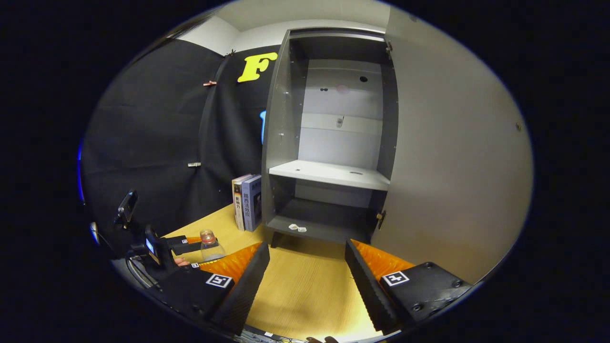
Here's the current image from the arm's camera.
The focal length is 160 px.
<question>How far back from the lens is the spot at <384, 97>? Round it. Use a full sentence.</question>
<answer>In this image, the depth of the spot at <384, 97> is roughly 0.49 meters.</answer>
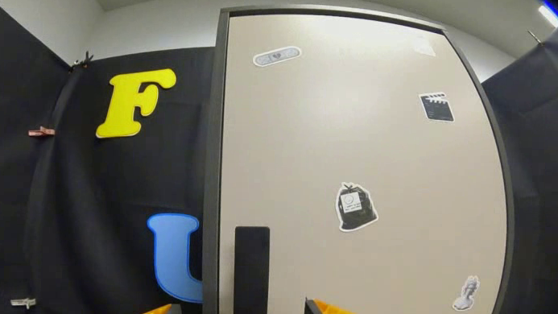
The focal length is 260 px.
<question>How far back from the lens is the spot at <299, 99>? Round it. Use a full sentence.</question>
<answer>In this image, the depth of the spot at <299, 99> is roughly 0.29 meters.</answer>
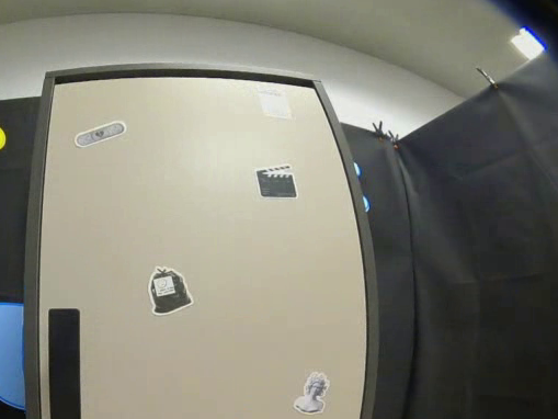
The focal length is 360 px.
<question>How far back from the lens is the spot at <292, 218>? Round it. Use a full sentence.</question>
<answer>In this image, the depth of the spot at <292, 218> is roughly 0.40 meters.</answer>
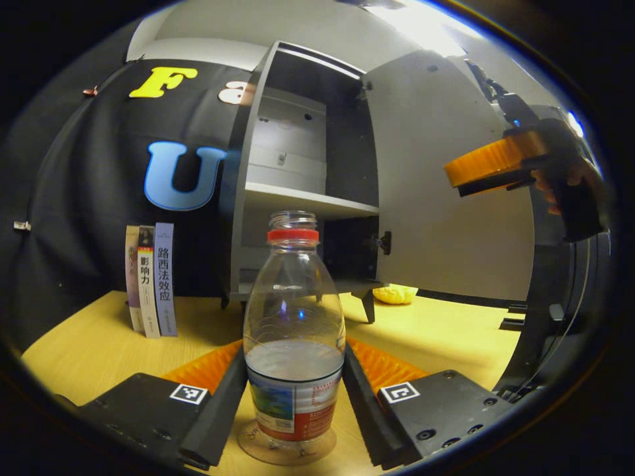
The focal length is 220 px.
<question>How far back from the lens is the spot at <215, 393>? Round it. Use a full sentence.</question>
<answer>In this image, the depth of the spot at <215, 393> is roughly 0.06 meters.</answer>
